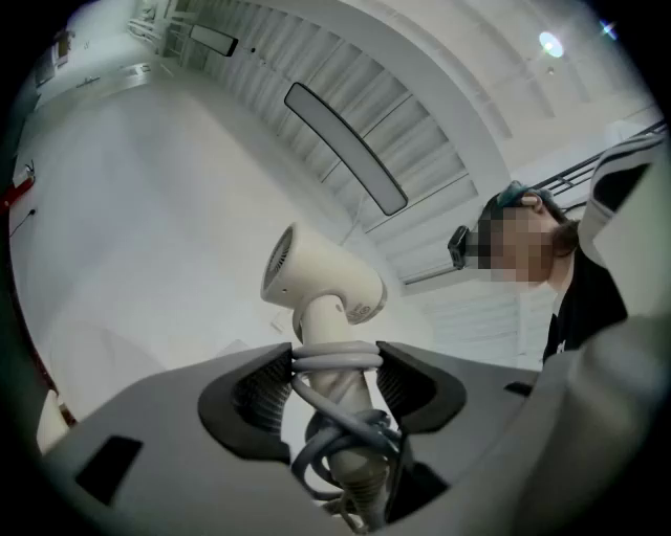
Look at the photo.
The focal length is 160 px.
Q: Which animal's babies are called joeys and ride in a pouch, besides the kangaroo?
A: The wallaby, for example
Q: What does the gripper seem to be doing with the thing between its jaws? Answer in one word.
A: Holding
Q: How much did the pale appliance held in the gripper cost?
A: The photo gives no way to tell its price.
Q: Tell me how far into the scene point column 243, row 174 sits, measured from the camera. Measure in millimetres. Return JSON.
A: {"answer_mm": 1079}
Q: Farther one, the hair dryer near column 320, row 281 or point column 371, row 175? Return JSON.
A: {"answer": "point column 371, row 175"}
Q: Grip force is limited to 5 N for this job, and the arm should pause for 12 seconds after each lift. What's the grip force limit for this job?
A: 5 N
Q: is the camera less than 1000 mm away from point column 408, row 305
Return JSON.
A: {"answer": false}
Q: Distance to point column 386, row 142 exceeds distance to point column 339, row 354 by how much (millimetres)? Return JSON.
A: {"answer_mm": 1066}
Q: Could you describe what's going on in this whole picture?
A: A wide-angle view shows a gripper with dark, curved jaws around a cream-colored hair dryer, whose cord is wrapped around its handle. A person with a device on their head stands at the right, their face pixelated. Behind them are white walls and a ribbed white ceiling with long light panels.
